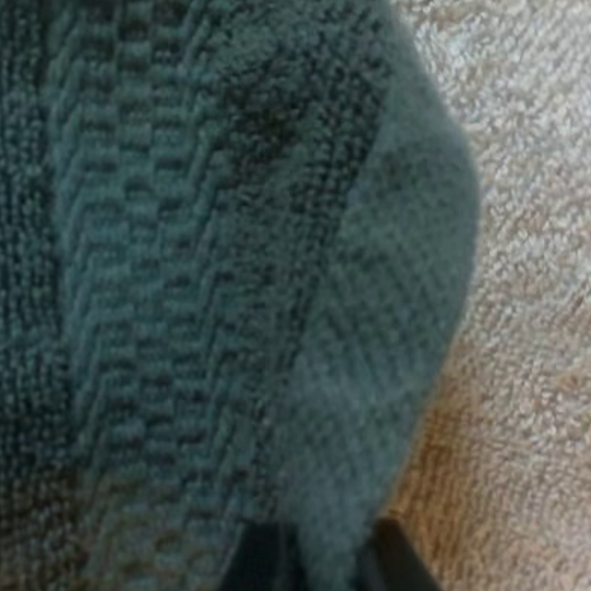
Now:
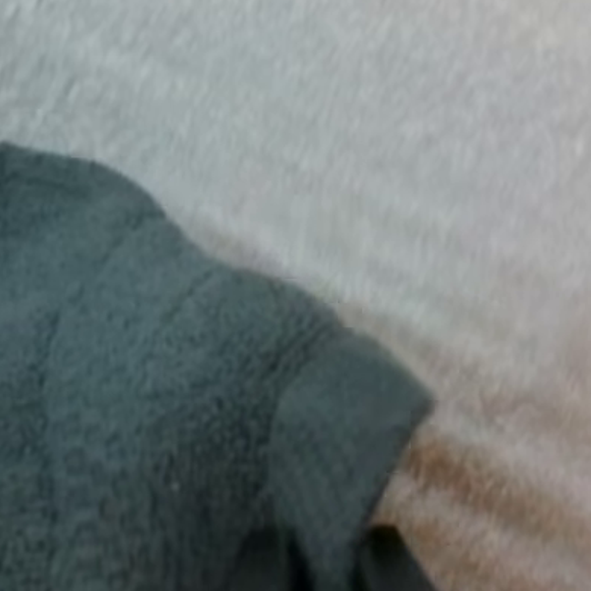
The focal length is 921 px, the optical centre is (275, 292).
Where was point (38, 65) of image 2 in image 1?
out of view
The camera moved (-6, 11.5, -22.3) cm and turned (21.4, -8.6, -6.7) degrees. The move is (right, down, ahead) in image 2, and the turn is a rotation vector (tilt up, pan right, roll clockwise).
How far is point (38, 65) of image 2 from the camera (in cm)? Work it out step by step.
Match in image 1: out of view, so can't triangulate
Depth by eye ≈ 39.4 cm
